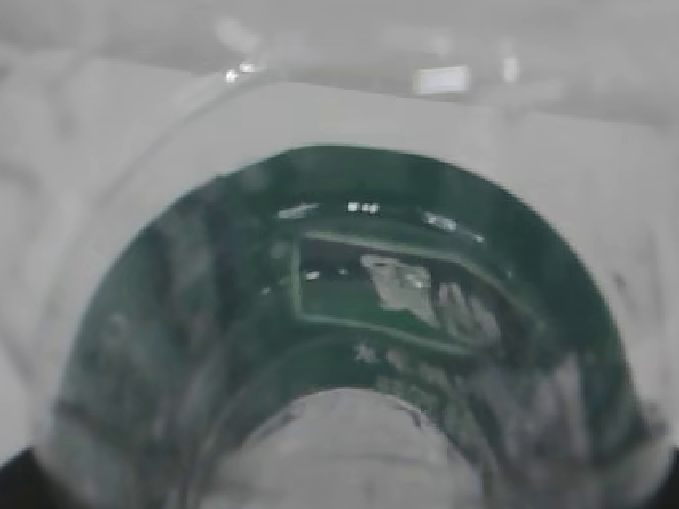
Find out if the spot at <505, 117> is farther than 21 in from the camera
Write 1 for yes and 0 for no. 0
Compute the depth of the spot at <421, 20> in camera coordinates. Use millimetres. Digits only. 385
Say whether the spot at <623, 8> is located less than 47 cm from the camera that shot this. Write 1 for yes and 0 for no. 1
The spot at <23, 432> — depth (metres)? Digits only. 0.236
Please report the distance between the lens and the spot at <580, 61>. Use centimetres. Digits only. 38.3
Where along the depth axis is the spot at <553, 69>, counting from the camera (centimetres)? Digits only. 38.5
